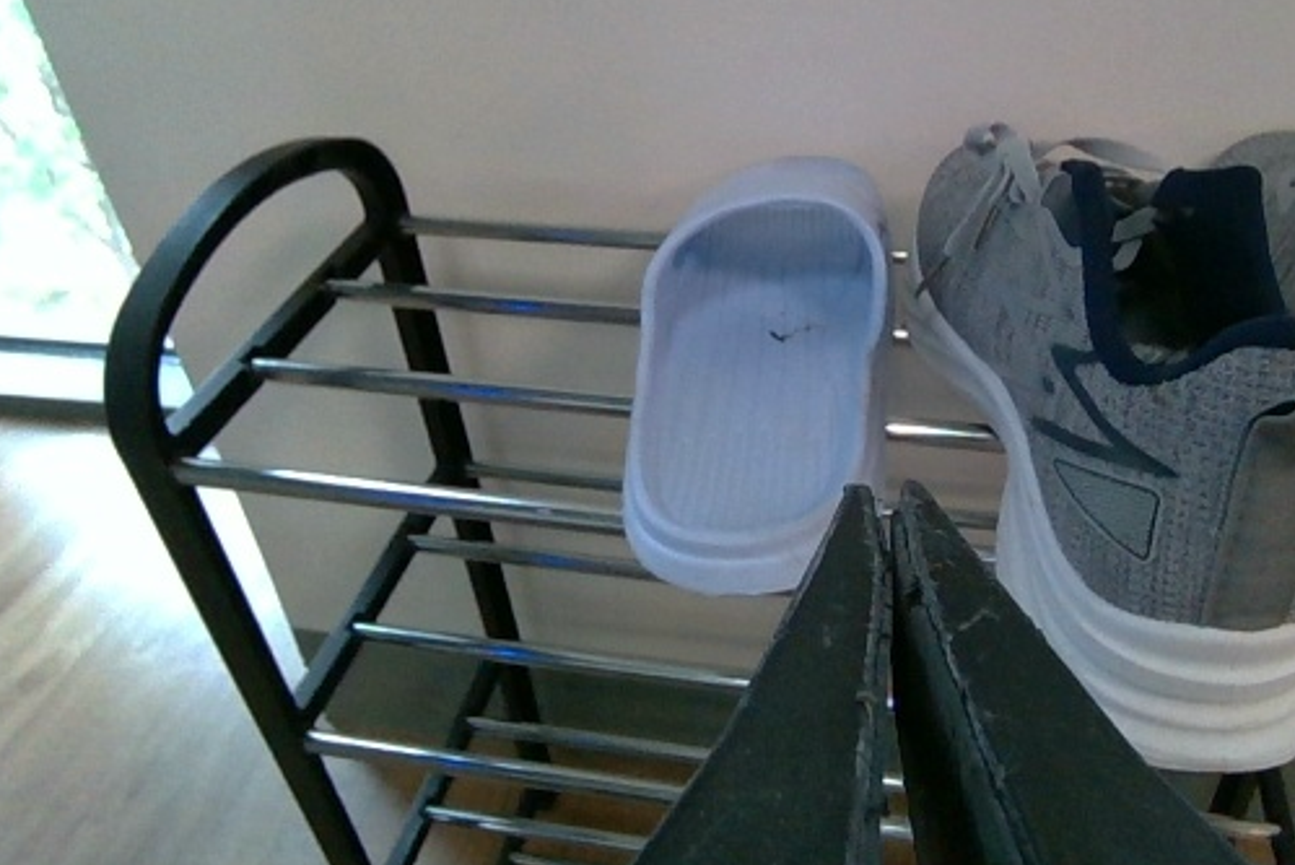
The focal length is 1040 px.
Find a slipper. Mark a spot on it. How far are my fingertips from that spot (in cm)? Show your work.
Where the fingertips would meet: at (884, 515), depth ≈ 10.0 cm
Slipper: at (764, 362), depth ≈ 38.9 cm
Forward = object depth - fingertip depth = 38.9 - 10.0 = 28.9 cm
Right of the fingertips ≈ -2.2 cm
Down from the fingertips ≈ 0.7 cm
Distance = √(forward² + right² + down²) = √(28.9² + (-2.2)² + 0.7²) = 29.0 cm
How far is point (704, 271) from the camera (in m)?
0.423
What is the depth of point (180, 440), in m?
0.384
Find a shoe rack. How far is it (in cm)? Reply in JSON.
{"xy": [297, 328], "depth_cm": 45.2}
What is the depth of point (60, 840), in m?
0.822
